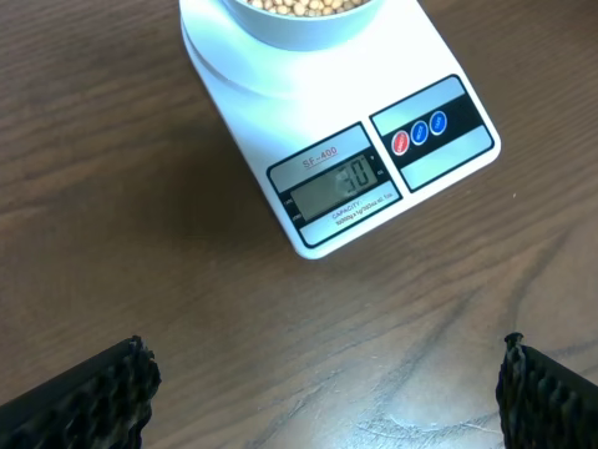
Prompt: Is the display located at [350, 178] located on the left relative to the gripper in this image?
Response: no

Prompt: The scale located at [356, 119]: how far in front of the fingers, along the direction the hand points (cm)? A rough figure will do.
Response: 19 centimetres

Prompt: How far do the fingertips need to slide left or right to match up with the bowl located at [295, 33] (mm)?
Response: left by 18 millimetres

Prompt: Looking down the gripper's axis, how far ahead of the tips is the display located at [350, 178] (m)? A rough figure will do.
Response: 0.17 metres

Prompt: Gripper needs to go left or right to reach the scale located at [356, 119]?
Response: right

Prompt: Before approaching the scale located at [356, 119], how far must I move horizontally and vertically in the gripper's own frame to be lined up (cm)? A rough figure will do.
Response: right by 2 centimetres and up by 2 centimetres

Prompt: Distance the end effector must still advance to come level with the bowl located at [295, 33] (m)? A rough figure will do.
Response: 0.16 metres

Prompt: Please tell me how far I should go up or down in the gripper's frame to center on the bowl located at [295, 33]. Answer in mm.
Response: up by 70 millimetres

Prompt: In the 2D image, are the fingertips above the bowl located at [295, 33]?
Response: no

